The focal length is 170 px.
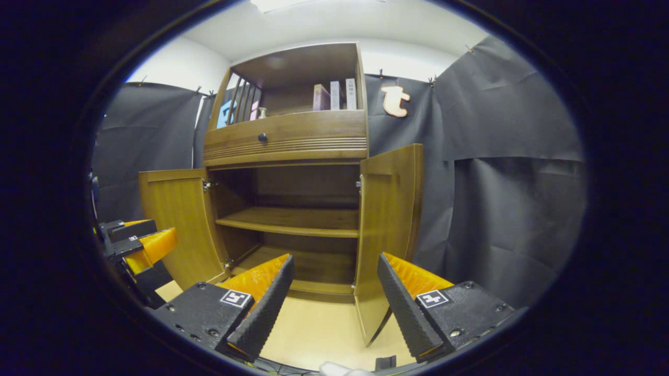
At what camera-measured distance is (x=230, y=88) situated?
0.898 meters

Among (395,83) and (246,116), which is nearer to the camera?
(246,116)

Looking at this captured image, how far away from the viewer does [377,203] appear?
0.274 m

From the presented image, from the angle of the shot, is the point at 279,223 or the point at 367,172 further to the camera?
the point at 279,223

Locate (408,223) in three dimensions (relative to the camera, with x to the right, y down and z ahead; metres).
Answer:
(0.072, 0.035, 0.152)

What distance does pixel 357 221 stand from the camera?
0.540 m

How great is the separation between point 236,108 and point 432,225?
4.525ft

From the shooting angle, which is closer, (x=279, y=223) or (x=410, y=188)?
(x=410, y=188)

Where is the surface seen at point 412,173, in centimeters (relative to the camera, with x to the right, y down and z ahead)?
(7.2, -2.0, 14.5)

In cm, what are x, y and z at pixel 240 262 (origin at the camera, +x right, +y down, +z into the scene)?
(-45.9, 38.4, 63.2)

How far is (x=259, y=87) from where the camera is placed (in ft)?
2.467

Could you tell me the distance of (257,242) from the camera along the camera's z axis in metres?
0.843

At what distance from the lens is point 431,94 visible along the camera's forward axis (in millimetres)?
877

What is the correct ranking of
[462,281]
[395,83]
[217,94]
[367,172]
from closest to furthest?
[367,172] → [217,94] → [462,281] → [395,83]

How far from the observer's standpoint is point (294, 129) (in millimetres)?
415

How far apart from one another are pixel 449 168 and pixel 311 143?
3.091 ft

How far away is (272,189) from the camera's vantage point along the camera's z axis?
0.831m

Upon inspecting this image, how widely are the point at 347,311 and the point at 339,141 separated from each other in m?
0.643

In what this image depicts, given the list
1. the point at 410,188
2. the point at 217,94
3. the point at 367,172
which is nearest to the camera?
the point at 410,188

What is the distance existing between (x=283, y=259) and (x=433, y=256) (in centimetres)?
115.9

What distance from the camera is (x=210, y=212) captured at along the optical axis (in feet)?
1.600

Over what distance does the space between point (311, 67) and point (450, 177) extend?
3.584 ft

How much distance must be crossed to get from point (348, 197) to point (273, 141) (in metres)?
0.483
